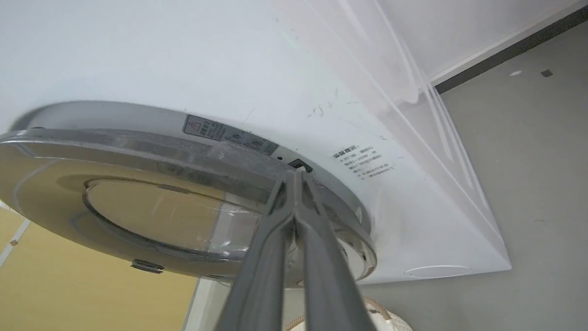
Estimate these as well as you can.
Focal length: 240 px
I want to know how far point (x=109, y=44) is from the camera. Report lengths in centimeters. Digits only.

13.3

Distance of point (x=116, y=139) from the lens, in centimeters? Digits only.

14.5

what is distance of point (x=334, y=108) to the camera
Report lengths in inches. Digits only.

6.2

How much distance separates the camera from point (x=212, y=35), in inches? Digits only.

4.9

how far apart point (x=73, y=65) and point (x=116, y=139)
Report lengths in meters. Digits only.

0.058

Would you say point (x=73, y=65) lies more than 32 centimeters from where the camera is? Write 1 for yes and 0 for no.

0

